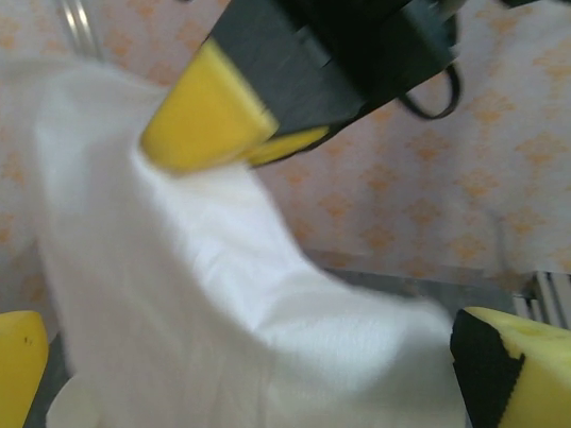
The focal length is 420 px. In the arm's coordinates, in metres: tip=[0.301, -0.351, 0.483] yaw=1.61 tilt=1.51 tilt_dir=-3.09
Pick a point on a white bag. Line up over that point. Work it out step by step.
White bag: at (222, 305)
Going straight down, the gripper lands at: (246, 346)
Gap right in the picture ≈ -0.005 m
Gap up in the picture ≈ 0.008 m
Picture right, in the arm's axes = (cos(yaw), sin(yaw)) = (cos(1.61), sin(1.61)) = (-0.039, 0.999)
Picture up, in the arm's axes = (-sin(yaw), cos(yaw)) = (-0.999, -0.039)
Move = gap right × picture right + gap up × picture up = -0.005 × (-0.039, 0.999) + 0.008 × (-0.999, -0.039) = (-0.008, -0.005) m
New position = tip + move = (0.301, -0.351) + (-0.008, -0.005) = (0.293, -0.356) m
Distance to move = √((-0.008)² + (-0.005)²) = 0.009 m
Lined up before the move (within 0.02 m)? 0.009 < 0.02, so yes
